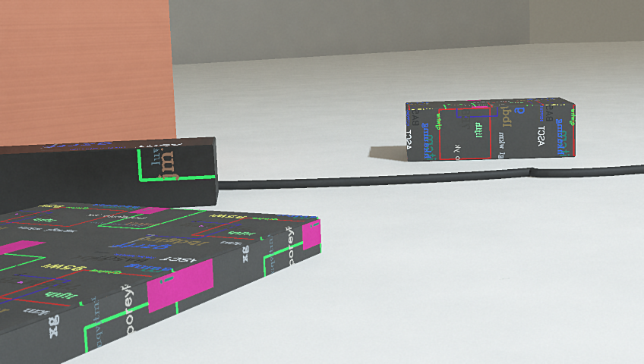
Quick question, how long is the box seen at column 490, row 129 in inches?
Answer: 4.7
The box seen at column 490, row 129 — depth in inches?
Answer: 29.4
